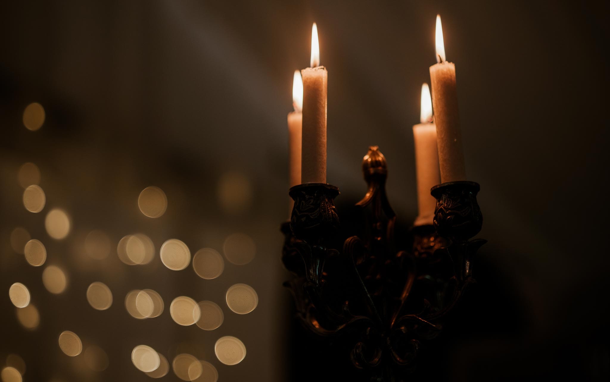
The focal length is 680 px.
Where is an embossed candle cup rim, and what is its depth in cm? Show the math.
Pixel: (314, 186)
Opposite edges: (289, 189), (338, 189)
Size in pixels = 338 - 289 = 49 px
Real size ≈ 3.8 cm
Distance = focal length * real size / size in pixels = 680 * 3.8 / 49 = 52.7 cm
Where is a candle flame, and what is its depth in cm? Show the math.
Pixel: (440, 41)
Opposite edges: (438, 15), (441, 61)
Size in pixels = sqrt((441 - 438)^2 + (61 - 15)^2) = 46 px
Real size ≈ 3.9 cm
Distance = focal length * real size / size in pixels = 680 * 3.9 / 46 = 57.7 cm
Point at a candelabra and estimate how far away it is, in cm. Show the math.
Pixel: (379, 271)
Opposite edges: (298, 311), (481, 215)
Size in pixels = sqrt((481 - 298)^2 + (311 - 215)^2) = 207 px
Real size ≈ 18.3 cm
Distance = focal length * real size / size in pixels = 680 * 18.3 / 207 = 60.1 cm
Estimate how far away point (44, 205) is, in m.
0.926
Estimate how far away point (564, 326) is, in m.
0.716
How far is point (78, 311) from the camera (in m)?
0.894
